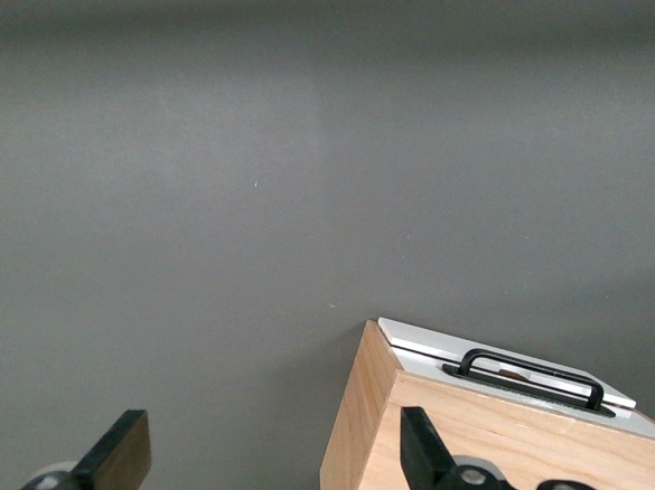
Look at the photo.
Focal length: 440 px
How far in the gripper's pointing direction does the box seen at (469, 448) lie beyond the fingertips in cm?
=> Approx. 26.5cm.
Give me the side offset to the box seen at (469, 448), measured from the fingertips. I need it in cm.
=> 17.9cm to the right.
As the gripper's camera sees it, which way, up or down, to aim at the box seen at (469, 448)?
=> Down.
